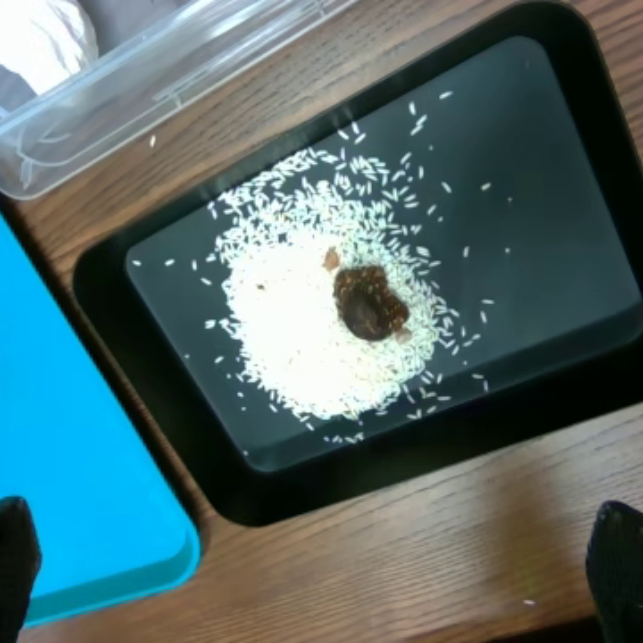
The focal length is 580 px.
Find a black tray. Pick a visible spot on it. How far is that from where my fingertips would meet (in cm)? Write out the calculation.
Where the fingertips would meet: at (308, 532), depth ≈ 9.5 cm
Black tray: at (590, 347), depth ≈ 30.7 cm
Ahead = object depth - fingertip depth = 30.7 - 9.5 = 21.2 cm
Right of the fingertips ≈ 15.0 cm
Down from the fingertips ≈ -2.0 cm
Distance = √(ahead² + right² + down²) = √(21.2² + 15.0² + (-2.0)²) = 26.0 cm
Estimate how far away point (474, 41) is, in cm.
26.4
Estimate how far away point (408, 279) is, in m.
0.310
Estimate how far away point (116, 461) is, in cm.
39.4
